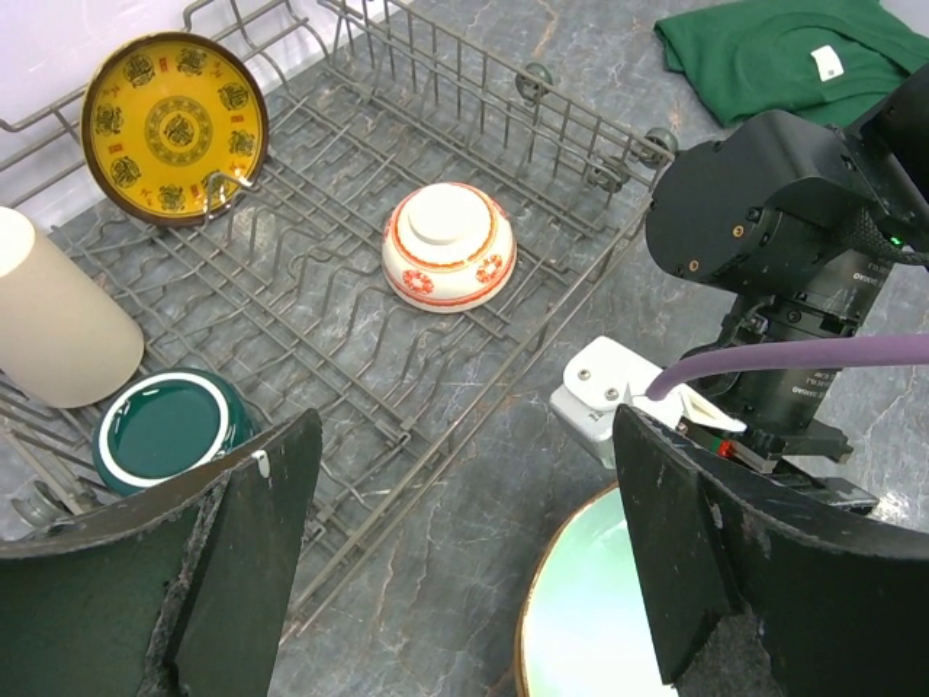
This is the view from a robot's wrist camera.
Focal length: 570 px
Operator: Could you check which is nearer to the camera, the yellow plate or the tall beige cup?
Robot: The tall beige cup
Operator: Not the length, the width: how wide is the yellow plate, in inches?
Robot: 5.8 inches
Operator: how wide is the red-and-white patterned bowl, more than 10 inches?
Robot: No
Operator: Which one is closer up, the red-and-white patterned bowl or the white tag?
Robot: The red-and-white patterned bowl
